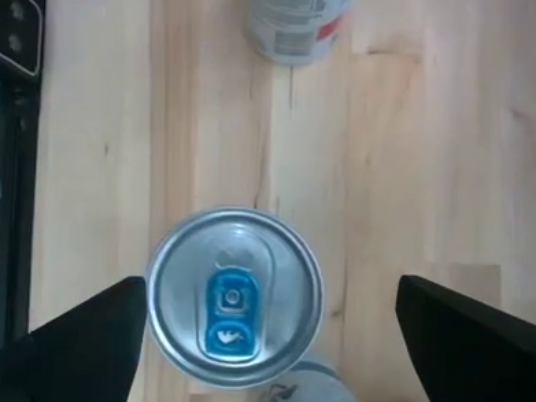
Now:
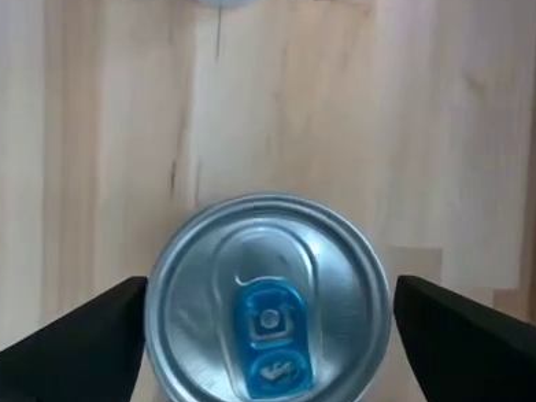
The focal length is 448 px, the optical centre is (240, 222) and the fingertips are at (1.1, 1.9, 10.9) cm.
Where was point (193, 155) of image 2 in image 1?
[273, 189]
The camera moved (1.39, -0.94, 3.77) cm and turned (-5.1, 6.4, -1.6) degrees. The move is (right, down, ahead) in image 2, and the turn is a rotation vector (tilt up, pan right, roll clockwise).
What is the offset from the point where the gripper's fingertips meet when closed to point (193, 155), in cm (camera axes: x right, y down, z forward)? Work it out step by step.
Same point in image 1: (273, 189)
Lens distortion: small
Corrected for the turn = (273, 189) rotated by (5.1, -6.4, 1.6) degrees = (224, 149)
Parallax in x = 224 − 193 = 31 px
Pixels from centre = 224 − 240 = -16 px
Depth = (focal length × move right − pixels from centre × move ahead) / parallax = (448 × 1.39 − (-16) × 3.77) / 31 = (622.72 − (-60.32)) / 31 = 683.04 / 31 = 22.0 cm
Right of the camera = (x − centre x) × depth / focal length = (193 − 240) × 22.0 / 448 = -2.3 cm
Down from the camera = (y − centre y) × depth / focal length = (155 − 222) × 22.0 / 448 = -3.3 cm
Offset = (right, down, depth) − fingertips = (-2.3, -3.3, 22.0) − (1.1, 1.9, 10.9) = (-3.4, -5.2, 11.1) cm
Is that point where the fingertips would close? no
